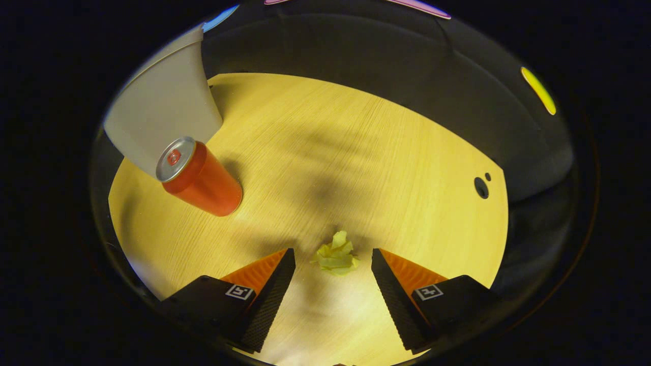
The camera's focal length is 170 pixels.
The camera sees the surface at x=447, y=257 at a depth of 16.6 cm.
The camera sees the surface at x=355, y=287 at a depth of 15.0 cm.
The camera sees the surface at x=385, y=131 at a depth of 23.4 cm.
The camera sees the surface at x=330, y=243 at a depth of 15.3 cm.
